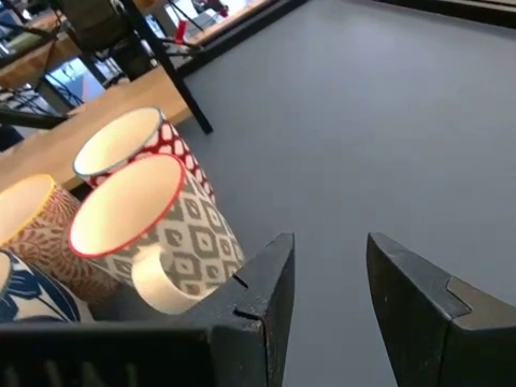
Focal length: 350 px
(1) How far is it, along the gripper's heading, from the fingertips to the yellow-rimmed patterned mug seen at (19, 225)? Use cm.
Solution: 15.5 centimeters along the approach axis.
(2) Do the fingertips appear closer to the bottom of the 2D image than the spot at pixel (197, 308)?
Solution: No.
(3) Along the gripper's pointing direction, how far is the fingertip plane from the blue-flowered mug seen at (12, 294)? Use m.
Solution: Roughly 0.087 meters ahead of the tips.
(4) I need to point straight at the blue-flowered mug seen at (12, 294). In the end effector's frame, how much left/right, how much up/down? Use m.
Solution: It's 0.198 meters left and 0.079 meters down.
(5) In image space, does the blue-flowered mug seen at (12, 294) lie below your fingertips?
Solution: Yes.
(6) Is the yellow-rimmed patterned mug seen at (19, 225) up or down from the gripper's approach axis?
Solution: You'd move down.
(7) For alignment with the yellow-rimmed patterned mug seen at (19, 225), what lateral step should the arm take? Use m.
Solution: About 0.242 meters left, I think.
